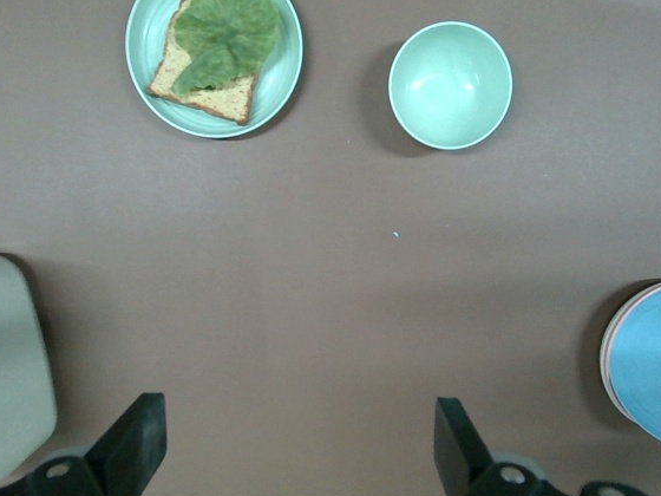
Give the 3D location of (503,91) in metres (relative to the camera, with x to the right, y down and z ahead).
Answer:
(0.196, -0.177, 0.516)

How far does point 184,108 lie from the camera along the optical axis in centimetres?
53.6

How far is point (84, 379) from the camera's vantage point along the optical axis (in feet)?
1.890

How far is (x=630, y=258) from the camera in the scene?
0.575 metres

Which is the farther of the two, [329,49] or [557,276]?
[557,276]

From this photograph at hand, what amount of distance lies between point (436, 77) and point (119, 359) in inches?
20.51

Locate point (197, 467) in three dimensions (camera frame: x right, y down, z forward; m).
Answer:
(-0.173, 0.286, 0.592)

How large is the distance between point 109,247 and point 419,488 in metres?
0.505

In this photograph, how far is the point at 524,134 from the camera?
21.86 inches

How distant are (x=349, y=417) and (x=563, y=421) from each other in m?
0.281

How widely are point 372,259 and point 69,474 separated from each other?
1.573 ft

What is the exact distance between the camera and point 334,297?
571 millimetres

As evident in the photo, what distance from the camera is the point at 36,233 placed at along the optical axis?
1.819 ft

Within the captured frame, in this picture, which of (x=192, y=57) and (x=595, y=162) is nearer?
(x=192, y=57)

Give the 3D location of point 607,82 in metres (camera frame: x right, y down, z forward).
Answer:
(0.335, -0.201, 0.550)

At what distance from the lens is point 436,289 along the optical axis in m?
0.574

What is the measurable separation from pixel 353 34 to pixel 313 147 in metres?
0.139

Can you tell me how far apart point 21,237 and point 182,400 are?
0.282 m

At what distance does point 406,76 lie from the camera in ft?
1.734

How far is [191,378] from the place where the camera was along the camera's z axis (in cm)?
57.9

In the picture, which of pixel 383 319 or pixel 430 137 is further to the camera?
pixel 383 319
